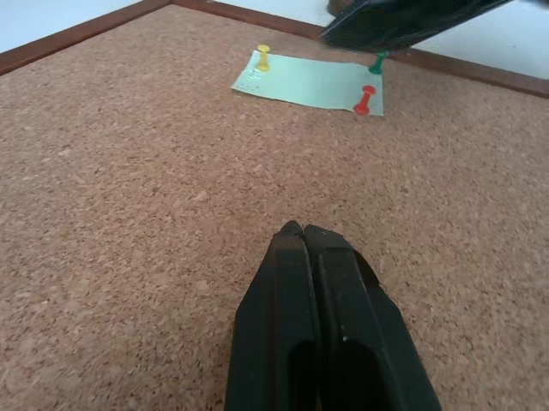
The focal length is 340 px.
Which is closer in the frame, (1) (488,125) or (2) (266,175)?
(2) (266,175)

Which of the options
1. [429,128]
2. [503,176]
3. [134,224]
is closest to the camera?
[134,224]

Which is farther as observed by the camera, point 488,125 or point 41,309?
point 488,125

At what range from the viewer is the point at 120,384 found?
0.080 m

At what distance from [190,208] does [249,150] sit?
0.038 metres

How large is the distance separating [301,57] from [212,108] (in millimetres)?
74

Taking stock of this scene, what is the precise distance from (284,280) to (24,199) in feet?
0.337

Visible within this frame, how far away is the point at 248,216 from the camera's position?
116mm

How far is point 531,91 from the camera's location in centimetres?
18.3

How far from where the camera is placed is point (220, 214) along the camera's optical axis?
0.380ft

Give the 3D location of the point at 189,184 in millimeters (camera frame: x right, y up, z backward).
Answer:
(-32, 9, -125)

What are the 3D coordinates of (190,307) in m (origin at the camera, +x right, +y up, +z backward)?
(-0.024, -0.028, -0.093)

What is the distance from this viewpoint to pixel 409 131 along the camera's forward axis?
15.4 cm

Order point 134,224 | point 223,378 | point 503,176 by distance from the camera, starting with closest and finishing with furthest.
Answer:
point 223,378
point 134,224
point 503,176

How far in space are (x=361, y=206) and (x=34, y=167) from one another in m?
0.123

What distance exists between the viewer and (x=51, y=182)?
122 millimetres

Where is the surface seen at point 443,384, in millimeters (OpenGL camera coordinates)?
(41, -44, -83)

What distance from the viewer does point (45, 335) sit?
0.086 meters

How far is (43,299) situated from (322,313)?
0.257 ft

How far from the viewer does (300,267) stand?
0.072 meters

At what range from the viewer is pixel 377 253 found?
108 millimetres

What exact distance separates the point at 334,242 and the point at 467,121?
0.403 feet

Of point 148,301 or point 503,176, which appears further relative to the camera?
point 503,176
